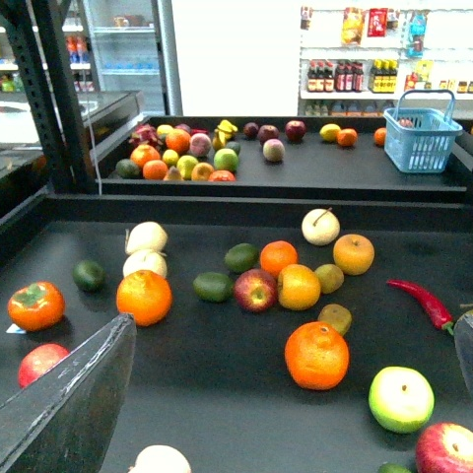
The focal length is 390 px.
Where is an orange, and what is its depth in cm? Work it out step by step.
Pixel: (316, 355)
Edges: (317, 321), (317, 390)
Apparent size = 390 - 321 = 69 px
True size ≈ 9.8 cm
Distance from the camera = focal length * true size / apparent size = 390 * 9.8 / 69 = 55.4 cm
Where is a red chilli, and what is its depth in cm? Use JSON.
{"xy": [422, 301], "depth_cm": 74.7}
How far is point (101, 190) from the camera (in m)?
1.14
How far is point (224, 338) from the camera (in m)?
0.69
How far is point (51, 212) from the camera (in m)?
1.06
